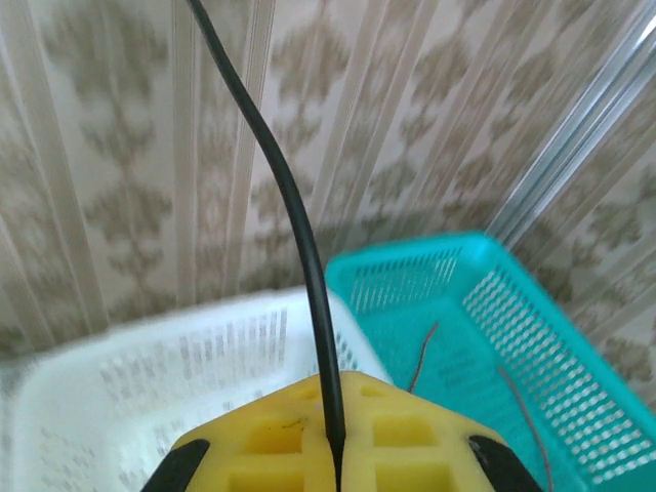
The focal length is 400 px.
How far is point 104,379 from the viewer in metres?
0.325

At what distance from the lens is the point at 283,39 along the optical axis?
0.952ft

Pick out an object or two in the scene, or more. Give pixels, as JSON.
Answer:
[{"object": "black cable", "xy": [296, 226]}]

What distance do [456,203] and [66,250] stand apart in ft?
1.569

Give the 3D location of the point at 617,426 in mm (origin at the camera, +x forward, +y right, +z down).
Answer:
(416, 301, 190)

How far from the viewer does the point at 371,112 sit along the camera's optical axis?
380 mm

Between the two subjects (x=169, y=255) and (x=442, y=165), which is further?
(x=442, y=165)

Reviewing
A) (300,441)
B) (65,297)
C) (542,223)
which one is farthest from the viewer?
(542,223)

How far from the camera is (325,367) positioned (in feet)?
0.216

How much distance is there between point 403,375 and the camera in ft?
1.554

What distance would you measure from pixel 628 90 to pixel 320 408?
611mm

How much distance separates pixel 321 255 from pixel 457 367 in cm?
22.3

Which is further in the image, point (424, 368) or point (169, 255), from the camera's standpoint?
point (424, 368)

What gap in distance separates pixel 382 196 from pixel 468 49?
0.180m

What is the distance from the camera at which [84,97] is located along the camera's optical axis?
259mm

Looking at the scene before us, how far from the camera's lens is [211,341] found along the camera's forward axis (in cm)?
36.2

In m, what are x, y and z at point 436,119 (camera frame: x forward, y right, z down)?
(0.428, 0.113, -0.137)

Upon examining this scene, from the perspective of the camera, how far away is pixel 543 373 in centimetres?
47.8
